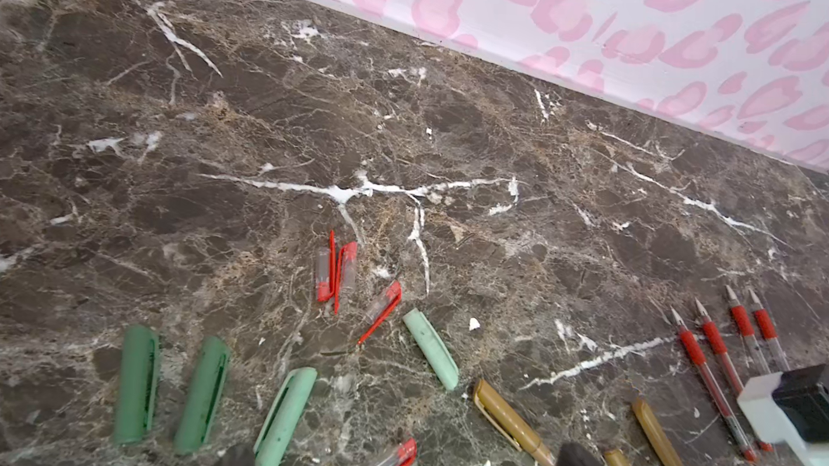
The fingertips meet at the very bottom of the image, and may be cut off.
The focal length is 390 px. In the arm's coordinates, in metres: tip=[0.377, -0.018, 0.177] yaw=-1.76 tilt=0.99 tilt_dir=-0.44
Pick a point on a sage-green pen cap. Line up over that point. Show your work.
Sage-green pen cap: at (428, 339)
Where the gripper would land: (306, 458)
Gap right in the picture ~ 0.075 m
Gap up in the picture ~ 0.069 m
Picture right, in the arm's axes = (cos(yaw), sin(yaw)) = (cos(-1.76), sin(-1.76)) = (-0.188, -0.982)
Picture up, in the arm's axes = (-sin(yaw), cos(yaw)) = (0.982, -0.188)
Move = gap right * picture right + gap up * picture up = 0.075 * (-0.188, -0.982) + 0.069 * (0.982, -0.188) = (0.054, -0.087) m
Target = tip + move = (0.377, -0.018) + (0.054, -0.087) = (0.431, -0.105) m
Distance to move = sqrt(0.054**2 + (-0.087)**2) = 0.102 m
Lined up already (within 0.02 m)? 0.102 >= 0.02, so no
